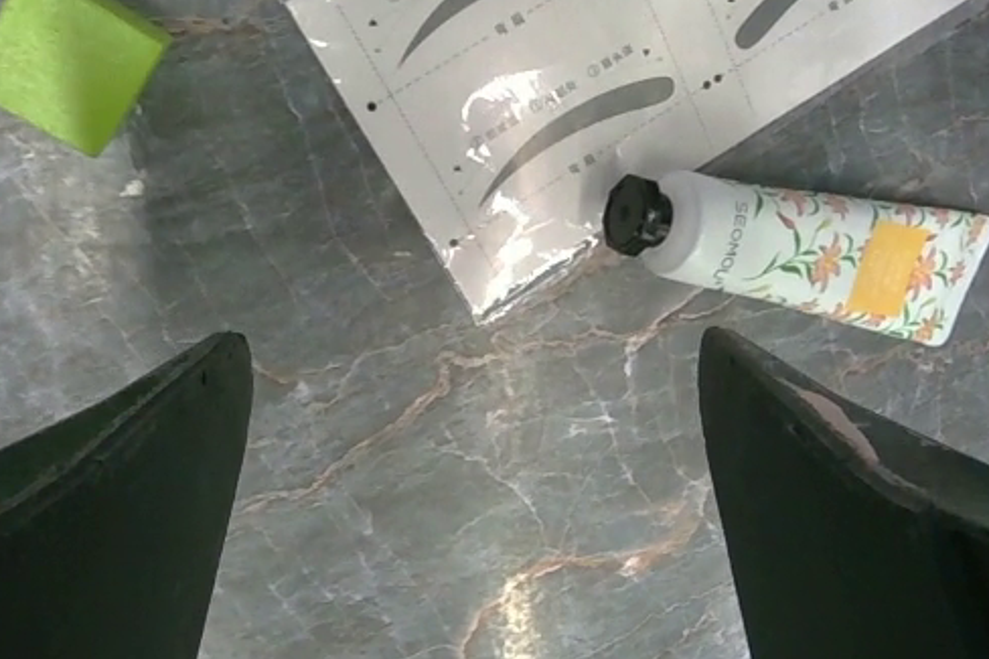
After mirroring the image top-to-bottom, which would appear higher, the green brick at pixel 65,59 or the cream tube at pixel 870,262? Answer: The cream tube.
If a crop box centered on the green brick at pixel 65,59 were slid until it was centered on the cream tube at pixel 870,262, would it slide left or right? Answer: Right.
